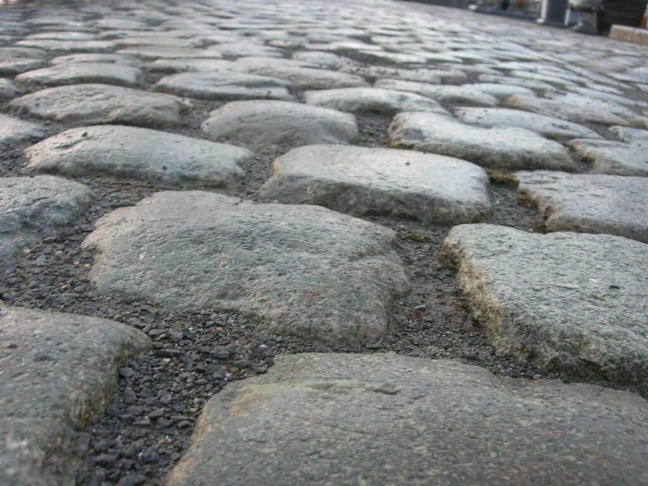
Along its longest axis, how long is the large flat paving stone located at (254, 264) in centimetres? Reply in plain English.
Along its longest axis, the large flat paving stone located at (254, 264) measures 20.0 centimeters.
Depth of the large flat paving stone located at (254, 264) from the viewer in centimetres? Reply in plain English.
The depth of the large flat paving stone located at (254, 264) is 54.6 centimeters.
